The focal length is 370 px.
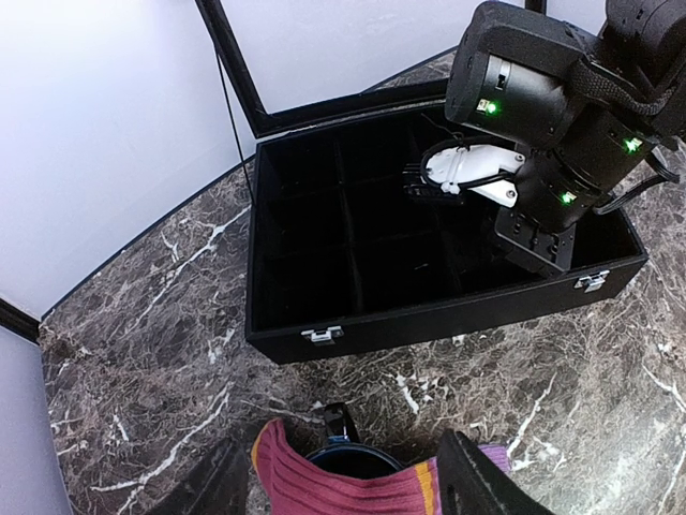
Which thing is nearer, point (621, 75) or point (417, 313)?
point (621, 75)

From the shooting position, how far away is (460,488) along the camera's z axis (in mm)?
70

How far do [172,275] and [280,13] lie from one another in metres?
0.359

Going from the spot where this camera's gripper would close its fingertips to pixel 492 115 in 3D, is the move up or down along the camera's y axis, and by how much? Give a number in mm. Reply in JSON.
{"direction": "up", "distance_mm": 122}

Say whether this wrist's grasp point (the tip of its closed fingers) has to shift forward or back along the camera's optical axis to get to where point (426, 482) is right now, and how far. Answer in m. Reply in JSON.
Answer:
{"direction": "forward", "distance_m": 0.102}

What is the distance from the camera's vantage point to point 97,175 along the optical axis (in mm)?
405

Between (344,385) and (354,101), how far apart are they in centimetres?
30.1

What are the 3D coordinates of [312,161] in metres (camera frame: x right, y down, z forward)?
(-0.026, -0.116, 0.428)

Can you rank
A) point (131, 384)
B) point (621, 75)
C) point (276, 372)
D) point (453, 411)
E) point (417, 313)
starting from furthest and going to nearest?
point (131, 384) > point (276, 372) > point (453, 411) > point (417, 313) > point (621, 75)

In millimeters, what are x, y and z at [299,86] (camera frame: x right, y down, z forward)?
(-49, -244, 481)

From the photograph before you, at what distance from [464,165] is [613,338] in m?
0.226

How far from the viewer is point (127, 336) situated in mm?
409

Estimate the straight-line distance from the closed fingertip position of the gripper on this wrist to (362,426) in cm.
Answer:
23.1

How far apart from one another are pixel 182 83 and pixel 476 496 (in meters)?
0.479

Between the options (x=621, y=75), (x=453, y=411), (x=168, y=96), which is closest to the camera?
(x=621, y=75)

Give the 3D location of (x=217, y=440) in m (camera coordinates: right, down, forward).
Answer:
(-0.115, 0.178, 0.319)

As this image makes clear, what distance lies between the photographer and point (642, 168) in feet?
1.171

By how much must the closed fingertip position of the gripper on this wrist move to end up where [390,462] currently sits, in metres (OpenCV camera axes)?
(0.033, 0.076, 0.115)

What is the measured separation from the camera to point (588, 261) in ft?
1.021

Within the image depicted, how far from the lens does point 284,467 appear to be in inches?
8.40

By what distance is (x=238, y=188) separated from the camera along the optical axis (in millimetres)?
493

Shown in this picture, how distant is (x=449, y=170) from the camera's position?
25.2 centimetres

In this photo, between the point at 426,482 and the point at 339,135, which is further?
the point at 339,135

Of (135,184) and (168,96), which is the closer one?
(168,96)

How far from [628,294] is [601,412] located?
0.126 m

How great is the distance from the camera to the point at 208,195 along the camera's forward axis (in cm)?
50.2

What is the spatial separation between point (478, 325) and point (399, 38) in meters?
0.457
